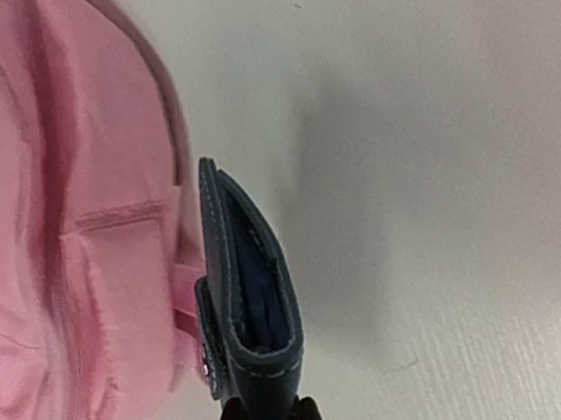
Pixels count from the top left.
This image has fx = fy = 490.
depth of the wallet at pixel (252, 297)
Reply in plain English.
From the lens, the wallet at pixel (252, 297) is about 94 mm away.
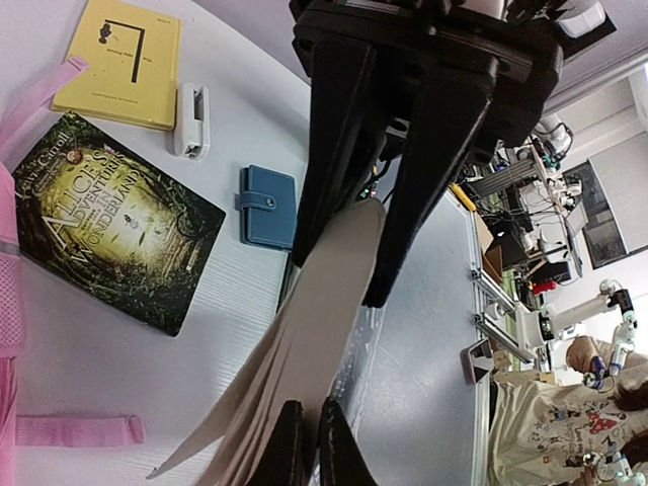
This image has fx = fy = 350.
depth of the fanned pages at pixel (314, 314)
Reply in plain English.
From the lens, the fanned pages at pixel (314, 314) is about 104 mm away.
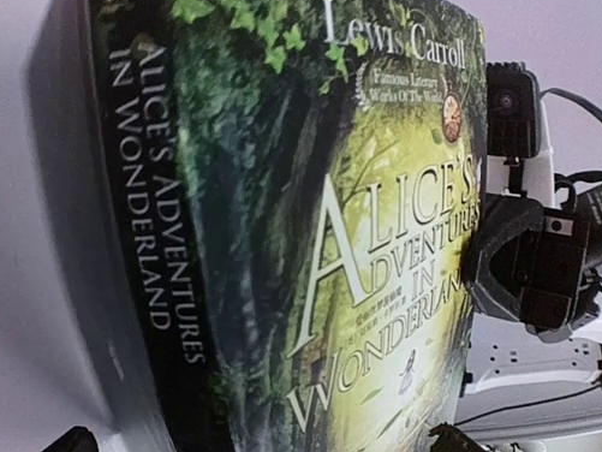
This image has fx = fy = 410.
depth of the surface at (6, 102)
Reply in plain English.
From the lens, the surface at (6, 102) is about 192 mm away.
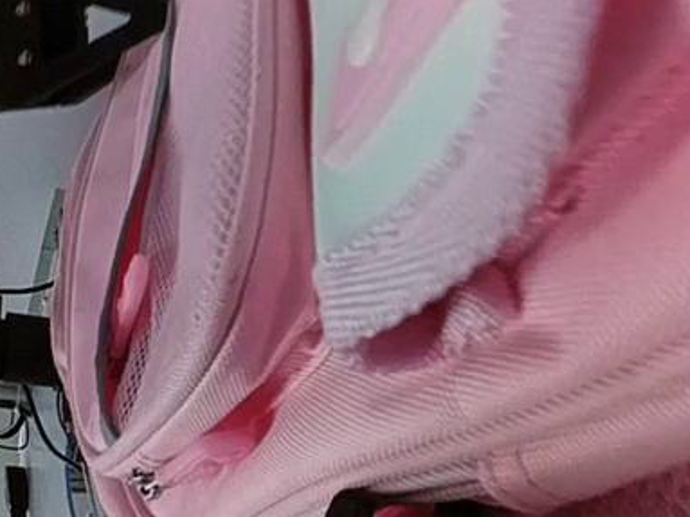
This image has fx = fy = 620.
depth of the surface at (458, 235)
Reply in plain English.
From the lens, the surface at (458, 235) is about 76 mm away.
